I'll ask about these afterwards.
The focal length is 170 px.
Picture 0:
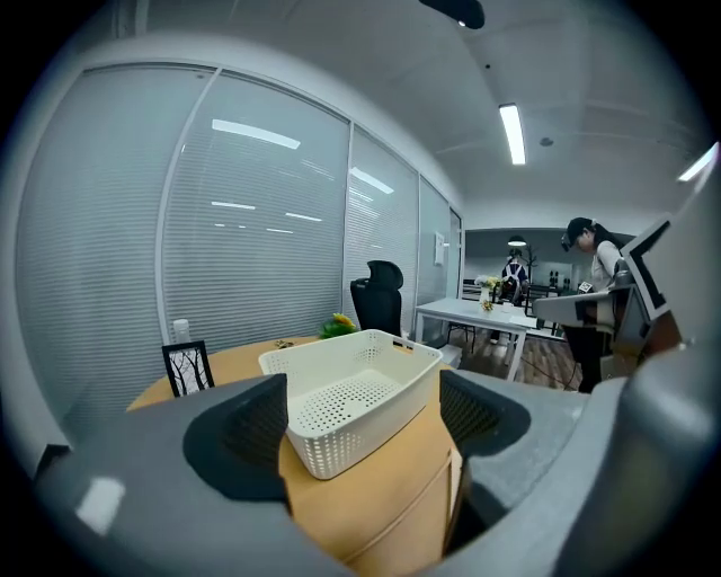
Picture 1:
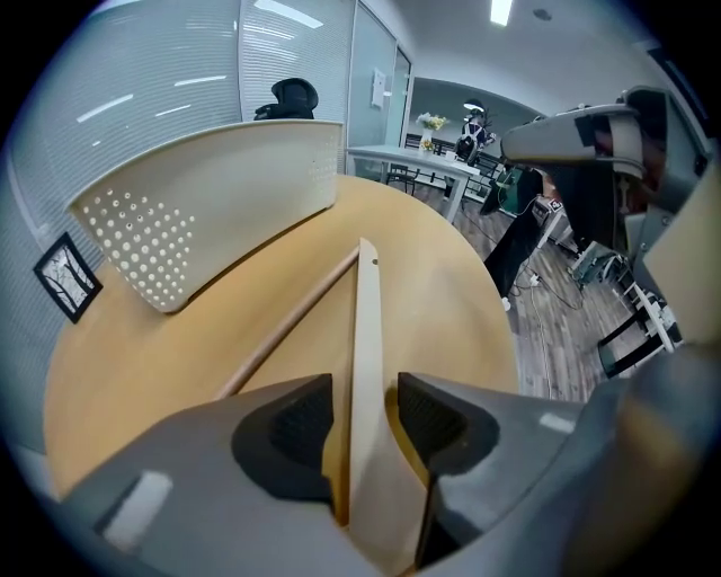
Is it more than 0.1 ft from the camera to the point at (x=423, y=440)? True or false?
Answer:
true
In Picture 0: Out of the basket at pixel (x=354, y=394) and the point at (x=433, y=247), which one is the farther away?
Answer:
point at (x=433, y=247)
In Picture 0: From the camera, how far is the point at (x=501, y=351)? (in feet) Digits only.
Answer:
6.6
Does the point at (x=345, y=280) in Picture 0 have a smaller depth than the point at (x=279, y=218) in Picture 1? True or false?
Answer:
false
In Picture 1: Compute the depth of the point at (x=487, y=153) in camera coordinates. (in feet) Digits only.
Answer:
7.3
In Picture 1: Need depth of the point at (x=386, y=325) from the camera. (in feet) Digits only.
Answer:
0.4
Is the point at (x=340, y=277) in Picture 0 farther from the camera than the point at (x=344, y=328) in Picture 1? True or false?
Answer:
true
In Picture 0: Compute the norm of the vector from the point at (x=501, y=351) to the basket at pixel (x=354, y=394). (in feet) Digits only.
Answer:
8.9
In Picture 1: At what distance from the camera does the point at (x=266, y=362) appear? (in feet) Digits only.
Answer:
0.4
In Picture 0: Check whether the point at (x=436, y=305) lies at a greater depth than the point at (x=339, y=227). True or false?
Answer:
true
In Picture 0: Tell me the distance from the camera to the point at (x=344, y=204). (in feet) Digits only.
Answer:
3.7
